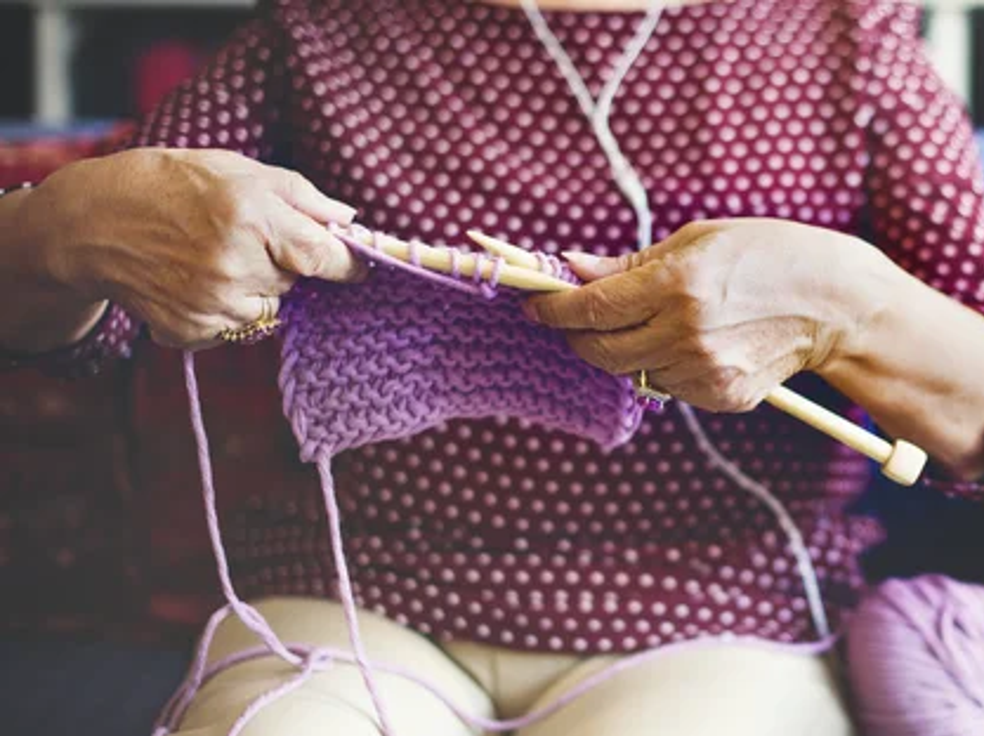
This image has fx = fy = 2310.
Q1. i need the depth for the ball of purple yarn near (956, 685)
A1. about 45.9 in

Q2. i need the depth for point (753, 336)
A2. about 40.3 in

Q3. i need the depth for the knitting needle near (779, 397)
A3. about 40.9 in

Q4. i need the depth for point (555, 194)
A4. about 43.9 in

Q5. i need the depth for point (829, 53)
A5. about 45.3 in

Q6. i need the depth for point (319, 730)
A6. about 40.4 in

